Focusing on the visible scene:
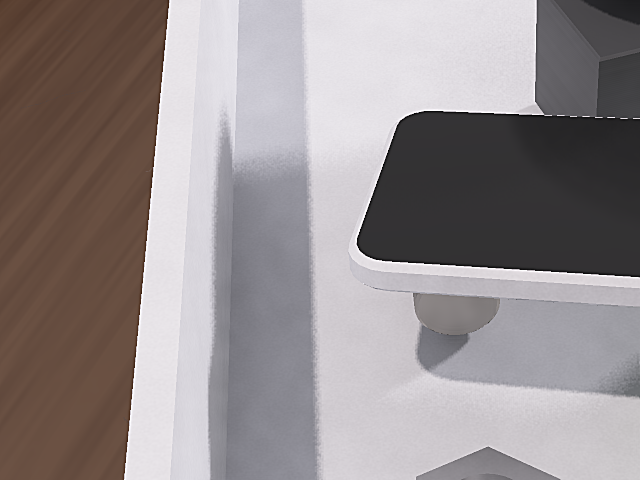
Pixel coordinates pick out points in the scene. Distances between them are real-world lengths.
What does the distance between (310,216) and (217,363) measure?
0.272 feet

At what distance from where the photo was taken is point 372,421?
0.371 m

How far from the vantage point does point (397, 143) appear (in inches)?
15.01

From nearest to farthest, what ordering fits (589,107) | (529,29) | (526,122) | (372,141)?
(526,122) < (589,107) < (372,141) < (529,29)

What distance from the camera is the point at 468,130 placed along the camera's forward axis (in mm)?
384

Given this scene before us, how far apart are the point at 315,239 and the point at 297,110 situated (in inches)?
2.51

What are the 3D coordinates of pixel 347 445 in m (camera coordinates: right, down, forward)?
(0.007, 0.050, 0.366)

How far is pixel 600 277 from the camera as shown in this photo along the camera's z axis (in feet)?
1.074

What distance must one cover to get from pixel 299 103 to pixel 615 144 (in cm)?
13.3

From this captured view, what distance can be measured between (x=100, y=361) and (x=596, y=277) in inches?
5.57

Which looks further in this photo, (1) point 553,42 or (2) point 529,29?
(2) point 529,29

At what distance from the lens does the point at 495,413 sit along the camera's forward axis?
37.0 cm

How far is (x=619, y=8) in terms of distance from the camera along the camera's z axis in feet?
1.392

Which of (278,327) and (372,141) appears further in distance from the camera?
(372,141)

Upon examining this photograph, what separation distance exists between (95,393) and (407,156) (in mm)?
103

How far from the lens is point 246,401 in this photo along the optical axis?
0.380m

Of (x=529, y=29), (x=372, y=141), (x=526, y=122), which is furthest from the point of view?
(x=529, y=29)

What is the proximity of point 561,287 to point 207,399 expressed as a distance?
83 mm

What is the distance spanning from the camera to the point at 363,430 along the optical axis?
0.369 m

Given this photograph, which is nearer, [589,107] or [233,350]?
[233,350]

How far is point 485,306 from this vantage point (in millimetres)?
384

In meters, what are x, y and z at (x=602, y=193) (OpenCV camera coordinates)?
(0.067, -0.011, 0.354)

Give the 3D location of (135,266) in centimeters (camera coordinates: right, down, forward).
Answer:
(-5.3, 0.8, 42.7)
